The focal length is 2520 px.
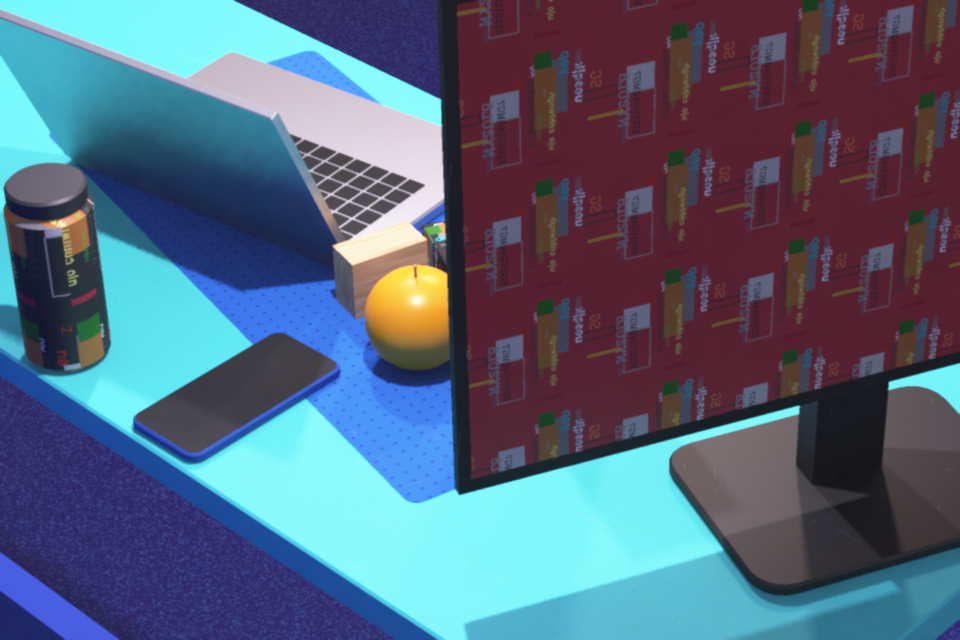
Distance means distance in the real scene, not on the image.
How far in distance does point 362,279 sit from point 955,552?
0.51 metres

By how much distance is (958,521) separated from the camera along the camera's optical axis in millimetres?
1722

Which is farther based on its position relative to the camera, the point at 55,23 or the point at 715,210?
the point at 55,23

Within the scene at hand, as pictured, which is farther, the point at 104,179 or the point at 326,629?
the point at 326,629

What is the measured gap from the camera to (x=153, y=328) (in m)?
1.95

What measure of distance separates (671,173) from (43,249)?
523mm

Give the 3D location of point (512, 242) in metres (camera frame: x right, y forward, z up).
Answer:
(0.020, 1.534, 0.047)

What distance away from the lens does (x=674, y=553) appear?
171.7 centimetres

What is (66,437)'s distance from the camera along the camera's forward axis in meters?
3.22

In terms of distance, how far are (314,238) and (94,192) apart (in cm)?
23.9

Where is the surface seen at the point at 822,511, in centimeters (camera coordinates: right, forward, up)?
(23.6, 173.5, -13.2)

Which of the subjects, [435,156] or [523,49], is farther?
[435,156]

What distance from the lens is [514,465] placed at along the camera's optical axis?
5.353ft

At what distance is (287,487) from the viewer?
1786 mm

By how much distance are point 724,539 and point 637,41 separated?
15.48 inches

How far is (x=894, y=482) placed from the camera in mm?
1759

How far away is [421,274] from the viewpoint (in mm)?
1871
